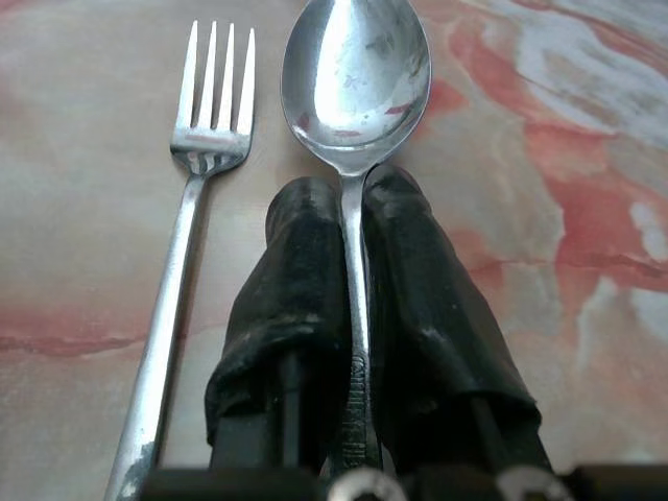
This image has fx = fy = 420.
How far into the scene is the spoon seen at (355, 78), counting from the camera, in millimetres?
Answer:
roughly 120 millimeters
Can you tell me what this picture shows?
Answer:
A gripper with two black fingers is around the handle of a shiny metal spoon, with a metal fork lying to its left on a surface with a red, cream and grey marbled pattern.
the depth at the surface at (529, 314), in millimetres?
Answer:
roughly 113 millimeters
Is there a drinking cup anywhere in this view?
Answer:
No, there is no drinking cup in view.
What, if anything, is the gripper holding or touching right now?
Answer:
The gripper has the handle of a metal spoon between its two black fingers.
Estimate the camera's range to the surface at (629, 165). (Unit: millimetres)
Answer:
roughly 158 millimeters
